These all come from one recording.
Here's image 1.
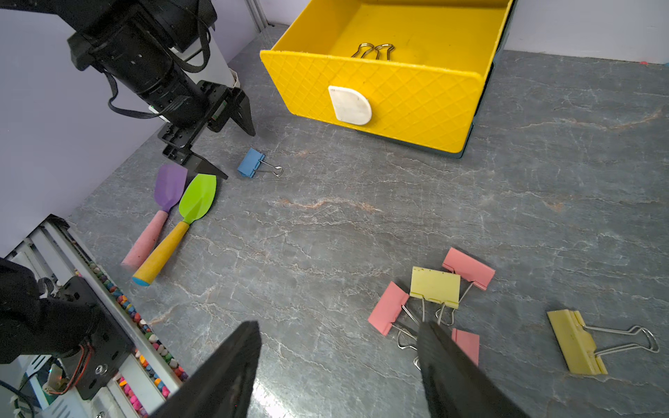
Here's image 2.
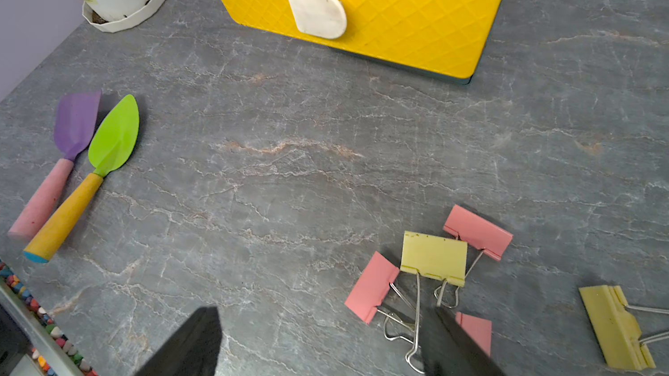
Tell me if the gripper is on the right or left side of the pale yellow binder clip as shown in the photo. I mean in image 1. left
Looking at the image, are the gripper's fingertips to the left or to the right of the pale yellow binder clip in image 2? left
